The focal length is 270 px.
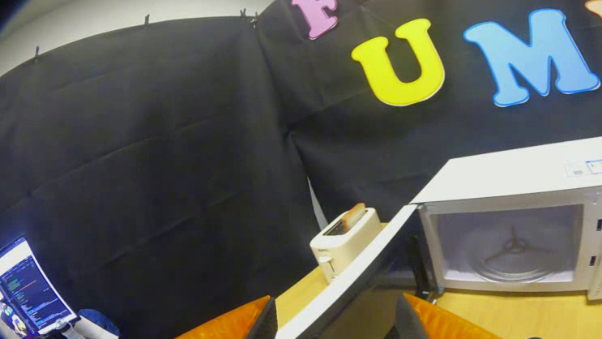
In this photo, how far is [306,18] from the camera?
1.031m

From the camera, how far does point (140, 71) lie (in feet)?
2.926

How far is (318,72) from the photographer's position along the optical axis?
42.32 inches

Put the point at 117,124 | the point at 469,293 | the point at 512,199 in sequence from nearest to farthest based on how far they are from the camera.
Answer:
the point at 512,199 < the point at 469,293 < the point at 117,124

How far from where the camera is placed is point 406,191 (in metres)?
0.930

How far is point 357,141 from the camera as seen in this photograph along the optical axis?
102.9cm

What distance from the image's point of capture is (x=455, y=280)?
407 mm

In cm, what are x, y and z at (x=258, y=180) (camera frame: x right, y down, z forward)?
(-17.7, 5.0, 110.3)

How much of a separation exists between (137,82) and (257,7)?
907mm

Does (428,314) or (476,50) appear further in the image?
(476,50)

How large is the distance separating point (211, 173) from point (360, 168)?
0.594 metres

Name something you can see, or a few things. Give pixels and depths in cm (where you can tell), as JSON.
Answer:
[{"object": "wooden table", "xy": [590, 336]}, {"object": "microwave door", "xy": [347, 315], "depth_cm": 24.9}, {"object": "white microwave", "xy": [537, 218], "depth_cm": 37.2}, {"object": "lit monitor", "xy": [27, 291]}, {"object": "white toaster", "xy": [345, 238], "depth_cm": 60.7}, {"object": "turntable ring", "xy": [514, 250]}]

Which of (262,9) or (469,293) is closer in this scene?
(469,293)

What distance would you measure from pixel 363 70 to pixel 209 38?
77.5 centimetres

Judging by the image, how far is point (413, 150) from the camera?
2.832 ft

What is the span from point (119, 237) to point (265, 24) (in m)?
1.304

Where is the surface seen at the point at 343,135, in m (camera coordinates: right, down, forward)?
(0.172, -0.164, 1.072)

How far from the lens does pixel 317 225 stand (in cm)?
121.0
